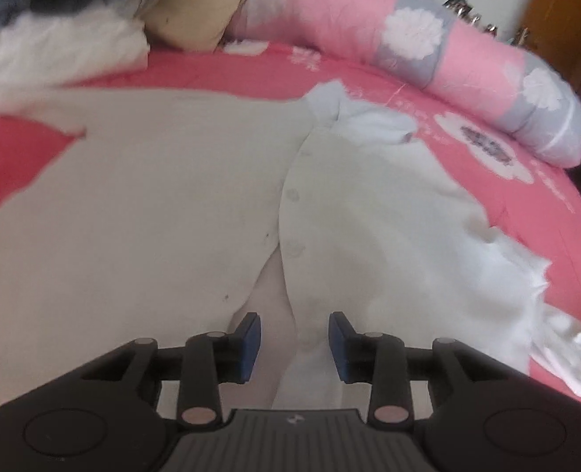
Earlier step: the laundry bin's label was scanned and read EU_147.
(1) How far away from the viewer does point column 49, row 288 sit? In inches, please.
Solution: roughly 6.1 in
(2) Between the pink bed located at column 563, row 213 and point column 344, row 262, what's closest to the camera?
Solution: point column 344, row 262
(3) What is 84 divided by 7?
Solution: 84 divided by 7 is 12.
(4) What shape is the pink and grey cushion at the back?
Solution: It is a long, rounded cylinder.
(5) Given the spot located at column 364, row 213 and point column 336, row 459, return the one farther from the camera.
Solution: the spot located at column 364, row 213
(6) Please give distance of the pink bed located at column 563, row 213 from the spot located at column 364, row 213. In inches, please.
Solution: roughly 19.0 in
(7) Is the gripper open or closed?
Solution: It is open.
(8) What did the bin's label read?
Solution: EU_147
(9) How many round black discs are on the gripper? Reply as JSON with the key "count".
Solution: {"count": 2}
